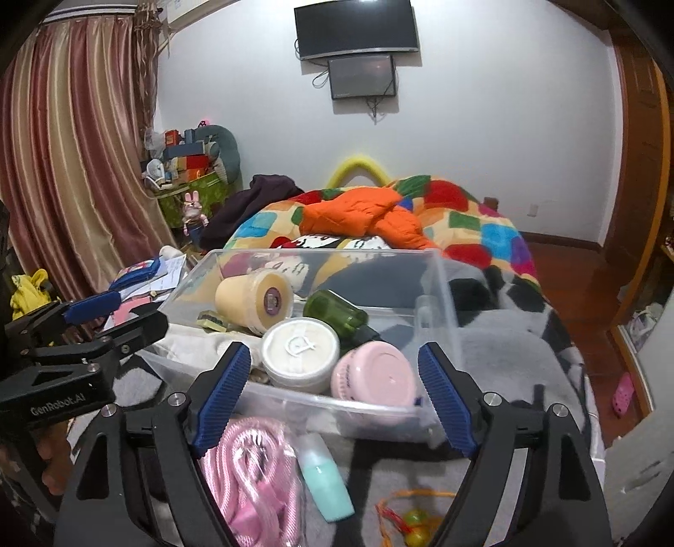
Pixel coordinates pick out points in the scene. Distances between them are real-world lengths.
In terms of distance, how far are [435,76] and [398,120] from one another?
0.403 m

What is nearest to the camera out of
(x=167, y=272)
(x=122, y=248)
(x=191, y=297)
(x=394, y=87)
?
(x=191, y=297)

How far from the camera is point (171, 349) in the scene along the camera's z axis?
0.578ft

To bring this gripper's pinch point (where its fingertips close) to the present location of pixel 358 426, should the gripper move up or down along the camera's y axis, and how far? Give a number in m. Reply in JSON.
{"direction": "down", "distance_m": 0.059}

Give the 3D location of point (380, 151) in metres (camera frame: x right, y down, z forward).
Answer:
(0.310, -0.828, 1.519)

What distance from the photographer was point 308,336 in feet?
0.684

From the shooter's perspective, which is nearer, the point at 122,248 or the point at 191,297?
the point at 191,297

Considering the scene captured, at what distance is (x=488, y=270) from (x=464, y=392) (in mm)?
464

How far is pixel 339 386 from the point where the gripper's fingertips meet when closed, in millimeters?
41

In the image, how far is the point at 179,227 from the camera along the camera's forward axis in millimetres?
1634

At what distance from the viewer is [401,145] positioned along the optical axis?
1464mm

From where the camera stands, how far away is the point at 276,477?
0.135m

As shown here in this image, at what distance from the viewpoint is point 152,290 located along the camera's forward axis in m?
0.659

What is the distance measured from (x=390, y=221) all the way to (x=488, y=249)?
0.934ft

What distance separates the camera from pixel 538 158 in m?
1.218

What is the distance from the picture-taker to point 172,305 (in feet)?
0.725

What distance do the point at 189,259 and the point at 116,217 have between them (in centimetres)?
99.7

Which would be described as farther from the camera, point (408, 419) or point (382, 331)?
point (382, 331)

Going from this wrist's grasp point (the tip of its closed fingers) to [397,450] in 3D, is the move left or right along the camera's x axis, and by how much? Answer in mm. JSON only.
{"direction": "right", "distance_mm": 48}

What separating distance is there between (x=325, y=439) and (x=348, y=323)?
0.098 metres

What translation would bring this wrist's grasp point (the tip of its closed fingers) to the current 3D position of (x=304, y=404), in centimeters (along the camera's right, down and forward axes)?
(-1.6, 3.3, 0.3)

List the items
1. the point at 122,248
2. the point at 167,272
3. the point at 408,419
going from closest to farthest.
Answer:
the point at 408,419 < the point at 167,272 < the point at 122,248

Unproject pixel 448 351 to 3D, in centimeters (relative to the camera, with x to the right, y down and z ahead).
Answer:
(7.7, 4.8, 15.6)

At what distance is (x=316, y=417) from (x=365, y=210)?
0.370m

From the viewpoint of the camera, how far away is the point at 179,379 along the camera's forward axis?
0.177 meters

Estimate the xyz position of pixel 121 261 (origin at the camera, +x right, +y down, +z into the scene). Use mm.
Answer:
(-1398, -120, 1310)

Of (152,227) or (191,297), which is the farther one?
(152,227)
